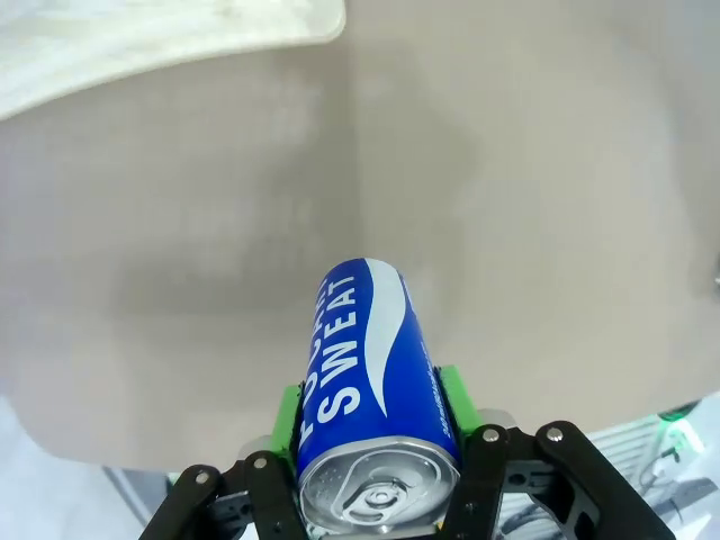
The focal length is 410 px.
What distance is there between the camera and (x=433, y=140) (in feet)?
0.780

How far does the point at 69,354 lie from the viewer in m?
0.288

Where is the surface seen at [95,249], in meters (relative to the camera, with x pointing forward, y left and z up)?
(0.252, 0.193, 0.020)

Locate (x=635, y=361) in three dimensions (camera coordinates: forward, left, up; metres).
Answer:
(0.326, -0.262, -0.082)

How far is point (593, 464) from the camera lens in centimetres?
8.4

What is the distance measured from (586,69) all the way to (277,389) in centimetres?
32.6

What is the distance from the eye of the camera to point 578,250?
0.901 feet

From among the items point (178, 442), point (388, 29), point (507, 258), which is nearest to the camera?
point (388, 29)

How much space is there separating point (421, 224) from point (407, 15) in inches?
5.21

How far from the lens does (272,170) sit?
0.240 m

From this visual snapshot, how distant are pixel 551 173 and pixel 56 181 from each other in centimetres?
34.7

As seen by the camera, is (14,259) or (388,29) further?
(14,259)

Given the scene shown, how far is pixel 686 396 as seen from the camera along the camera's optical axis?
0.359m

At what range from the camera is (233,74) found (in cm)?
21.3

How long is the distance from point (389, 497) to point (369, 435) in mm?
20

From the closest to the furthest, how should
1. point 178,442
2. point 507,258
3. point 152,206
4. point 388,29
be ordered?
point 388,29 < point 152,206 < point 507,258 < point 178,442

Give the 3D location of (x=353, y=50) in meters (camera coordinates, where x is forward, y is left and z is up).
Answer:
(0.212, 0.005, 0.131)

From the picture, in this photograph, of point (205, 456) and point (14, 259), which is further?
point (205, 456)

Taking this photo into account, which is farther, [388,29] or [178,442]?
[178,442]

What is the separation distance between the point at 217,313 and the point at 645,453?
0.789 metres

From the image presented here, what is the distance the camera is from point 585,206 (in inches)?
10.25

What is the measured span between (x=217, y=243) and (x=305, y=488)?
197 millimetres

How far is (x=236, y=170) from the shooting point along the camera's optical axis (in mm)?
239
